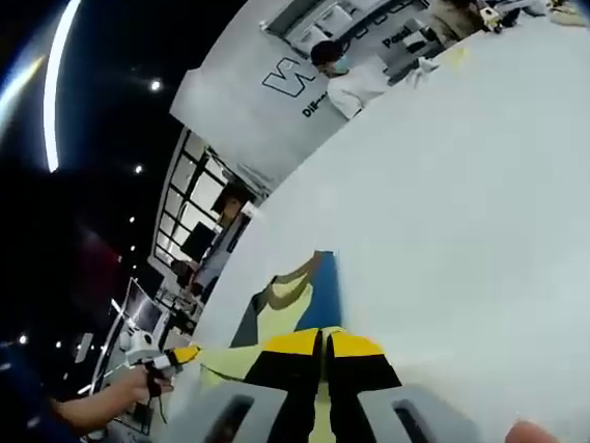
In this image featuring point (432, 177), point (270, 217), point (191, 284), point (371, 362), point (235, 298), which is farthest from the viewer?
point (191, 284)

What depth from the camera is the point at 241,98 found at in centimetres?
246.8

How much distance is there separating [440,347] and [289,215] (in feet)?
1.807

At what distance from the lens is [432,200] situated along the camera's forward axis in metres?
0.200

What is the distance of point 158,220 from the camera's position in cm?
504.9

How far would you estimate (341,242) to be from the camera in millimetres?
305

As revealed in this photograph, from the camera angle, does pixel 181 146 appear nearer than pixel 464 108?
No

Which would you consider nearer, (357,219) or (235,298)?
(357,219)

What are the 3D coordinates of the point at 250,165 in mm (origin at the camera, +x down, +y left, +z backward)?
(-793, 641, -2998)

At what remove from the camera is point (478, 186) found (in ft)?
0.502

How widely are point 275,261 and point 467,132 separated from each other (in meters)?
0.438

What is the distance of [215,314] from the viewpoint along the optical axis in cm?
63.8

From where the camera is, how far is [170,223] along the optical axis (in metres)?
5.051

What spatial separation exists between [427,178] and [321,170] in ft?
1.511

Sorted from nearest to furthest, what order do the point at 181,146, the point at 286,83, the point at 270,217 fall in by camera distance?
the point at 270,217
the point at 286,83
the point at 181,146

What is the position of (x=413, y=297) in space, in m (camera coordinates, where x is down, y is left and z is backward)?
(0.062, -0.096, -0.153)

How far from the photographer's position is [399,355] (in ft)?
0.414

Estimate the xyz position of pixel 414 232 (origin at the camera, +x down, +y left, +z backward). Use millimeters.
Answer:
(11, -120, -198)

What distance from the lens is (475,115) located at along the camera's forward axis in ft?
0.670

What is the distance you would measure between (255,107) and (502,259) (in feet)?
9.678

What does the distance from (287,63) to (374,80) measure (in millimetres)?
1448

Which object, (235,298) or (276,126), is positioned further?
(276,126)

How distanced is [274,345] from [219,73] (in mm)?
3112
